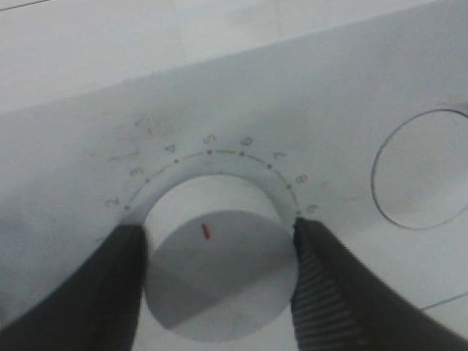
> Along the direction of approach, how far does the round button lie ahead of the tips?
Around 1.7 cm.
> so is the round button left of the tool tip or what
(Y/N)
N.
